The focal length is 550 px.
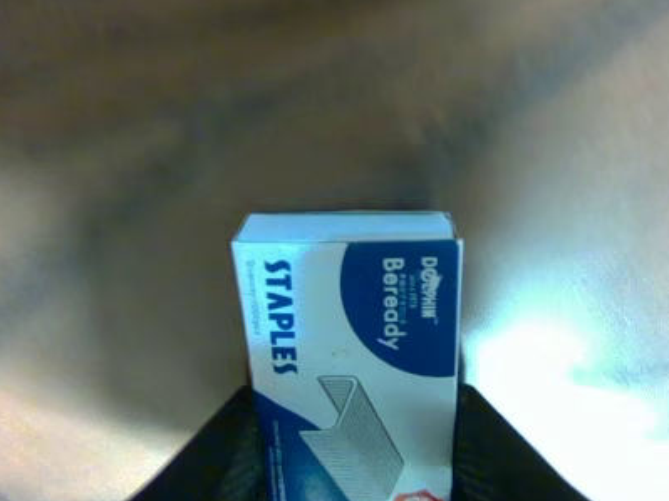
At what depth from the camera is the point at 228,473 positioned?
0.240ft

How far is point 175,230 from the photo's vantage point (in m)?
0.09

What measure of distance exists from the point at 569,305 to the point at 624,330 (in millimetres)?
11

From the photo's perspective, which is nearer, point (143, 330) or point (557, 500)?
point (557, 500)

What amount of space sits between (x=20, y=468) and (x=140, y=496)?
0.06 m

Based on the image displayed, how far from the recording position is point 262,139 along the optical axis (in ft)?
0.27

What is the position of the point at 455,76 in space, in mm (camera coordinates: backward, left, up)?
(-77, -18, 25)

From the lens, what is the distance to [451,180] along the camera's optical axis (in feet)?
0.27

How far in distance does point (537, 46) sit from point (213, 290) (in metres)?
0.06

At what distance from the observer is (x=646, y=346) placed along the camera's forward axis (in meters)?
0.09

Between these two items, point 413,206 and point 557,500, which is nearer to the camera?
point 557,500

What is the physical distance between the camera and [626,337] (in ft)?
0.30

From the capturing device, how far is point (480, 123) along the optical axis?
0.08 meters

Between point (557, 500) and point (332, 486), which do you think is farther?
point (332, 486)

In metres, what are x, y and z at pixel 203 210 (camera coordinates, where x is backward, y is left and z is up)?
(-0.085, 0.020, 0.006)

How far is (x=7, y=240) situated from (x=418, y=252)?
0.07 meters

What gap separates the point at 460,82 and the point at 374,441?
0.05 metres

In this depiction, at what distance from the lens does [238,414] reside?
83mm

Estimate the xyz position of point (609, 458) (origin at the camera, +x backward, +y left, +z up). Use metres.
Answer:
(-0.101, -0.051, -0.039)

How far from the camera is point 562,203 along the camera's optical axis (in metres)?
0.08

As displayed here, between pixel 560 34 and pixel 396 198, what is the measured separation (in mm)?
33
